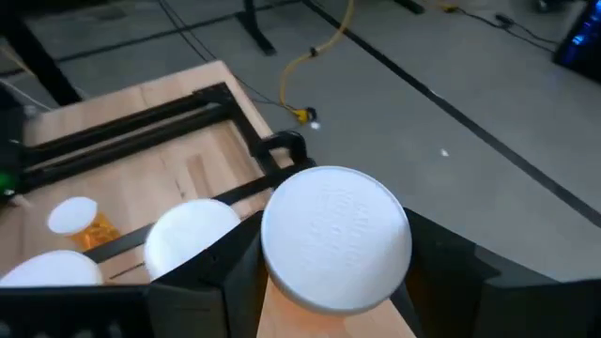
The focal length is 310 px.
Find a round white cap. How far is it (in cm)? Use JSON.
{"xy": [61, 268], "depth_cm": 13.1}
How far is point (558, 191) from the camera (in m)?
1.402
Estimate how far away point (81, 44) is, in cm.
229.5
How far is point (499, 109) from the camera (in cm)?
175.9
